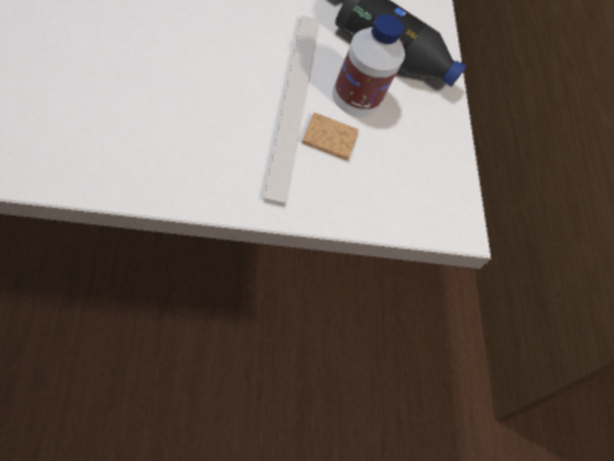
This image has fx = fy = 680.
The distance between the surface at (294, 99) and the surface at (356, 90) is 2.8 inches.
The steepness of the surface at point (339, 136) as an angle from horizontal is 0°.
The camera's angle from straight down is 30°.
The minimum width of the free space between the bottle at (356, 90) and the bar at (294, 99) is 1.2 inches.
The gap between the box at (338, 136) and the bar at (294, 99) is 0.2 inches.
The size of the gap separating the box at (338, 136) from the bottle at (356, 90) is 0.8 inches.
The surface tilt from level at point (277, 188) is 1°.
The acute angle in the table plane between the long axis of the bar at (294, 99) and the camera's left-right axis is 82°.
